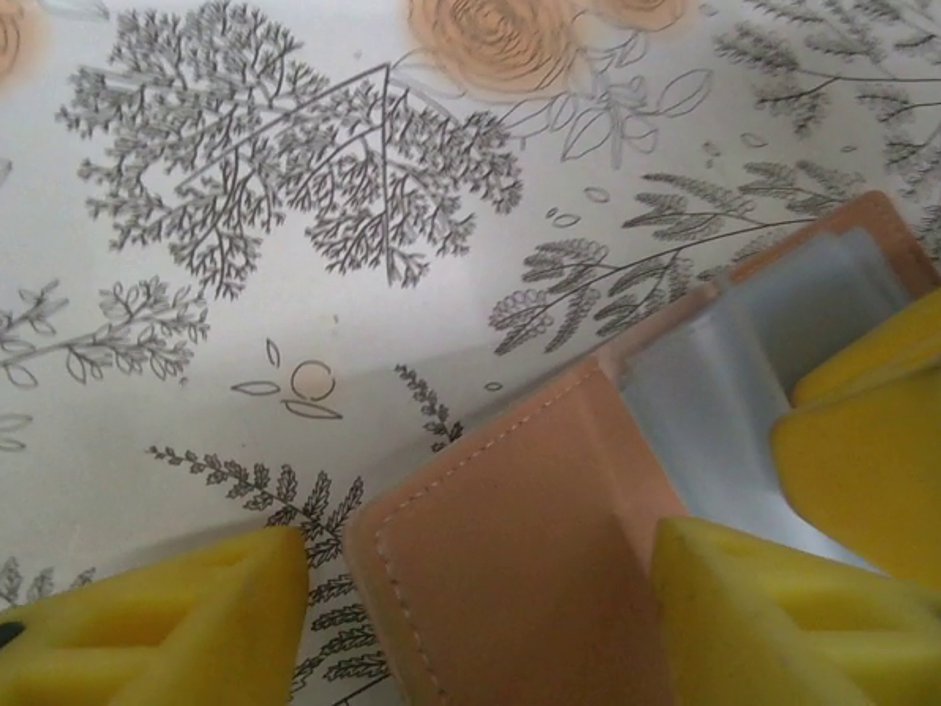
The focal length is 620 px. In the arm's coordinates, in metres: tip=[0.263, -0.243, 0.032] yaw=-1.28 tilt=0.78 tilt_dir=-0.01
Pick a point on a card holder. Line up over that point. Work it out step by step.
Card holder: pixel (499, 564)
Where the gripper would land: (477, 552)
Offset right in the picture ≈ 0.004 m
Offset up in the picture ≈ -0.002 m
Picture right, in the arm's axes = (cos(yaw), sin(yaw)) = (cos(-1.28), sin(-1.28)) = (0.287, -0.958)
Picture up, in the arm's axes = (-sin(yaw), cos(yaw)) = (0.958, 0.287)
Move = offset right × picture right + offset up × picture up = 0.004 × (0.287, -0.958) + (-0.002) × (0.958, 0.287) = (-0.001, -0.004) m
New position = tip + move = (0.263, -0.243) + (-0.001, -0.004) = (0.262, -0.247) m
Distance to move = √((-0.001)² + (-0.004)²) = 0.004 m
Lined up already (within 0.02 m)? 0.004 < 0.02, so yes
